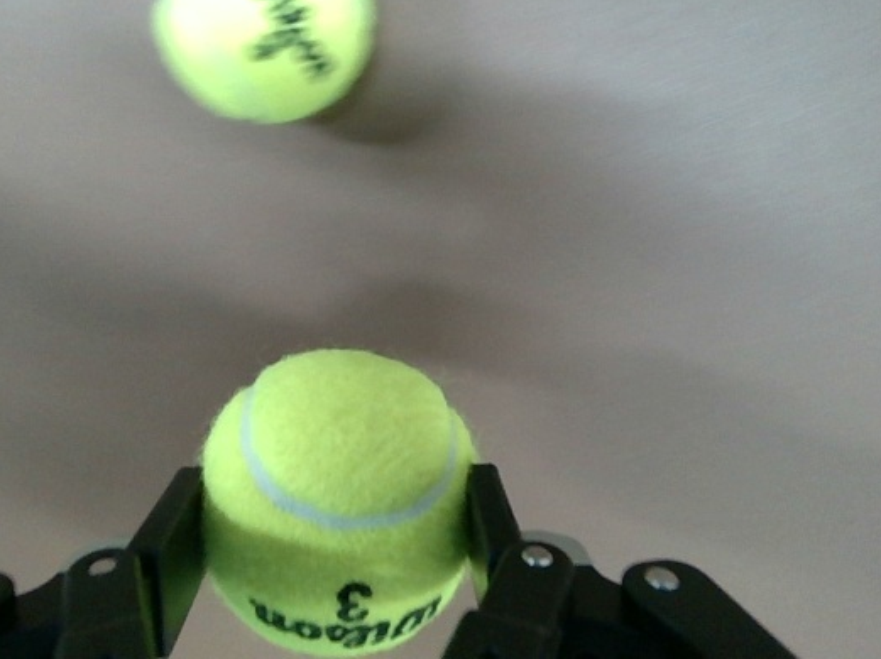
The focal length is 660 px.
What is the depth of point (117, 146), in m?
0.279
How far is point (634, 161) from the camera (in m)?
0.229
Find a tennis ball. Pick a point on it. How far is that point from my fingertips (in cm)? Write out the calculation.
Where the fingertips would meet: at (337, 494), depth ≈ 16.4 cm
Tennis ball: at (337, 460), depth ≈ 13.0 cm
Ahead = object depth - fingertip depth = 13.0 - 16.4 = -3.4 cm
Right of the fingertips ≈ 0.2 cm
Down from the fingertips ≈ -1.9 cm
Total distance = √(ahead² + right² + down²) = √((-3.4)² + 0.2² + (-1.9)²) = 3.9 cm
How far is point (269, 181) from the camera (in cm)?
26.5
